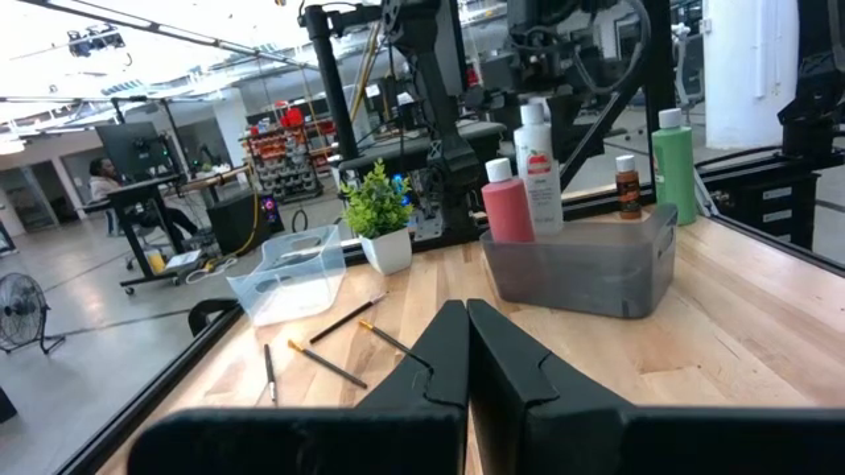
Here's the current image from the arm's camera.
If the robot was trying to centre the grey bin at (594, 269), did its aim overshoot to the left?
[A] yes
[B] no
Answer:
A
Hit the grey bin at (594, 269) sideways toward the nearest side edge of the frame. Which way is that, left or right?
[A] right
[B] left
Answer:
A
